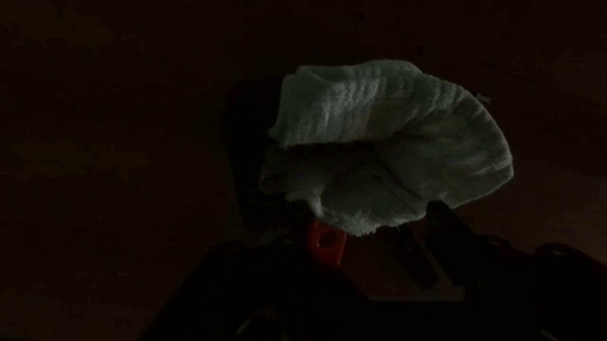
Set the gripper width for the towel: how wide is it? Spell it out.
Six inches
Estimate the distance between the camera and the towel. Spell it out.
Ten inches
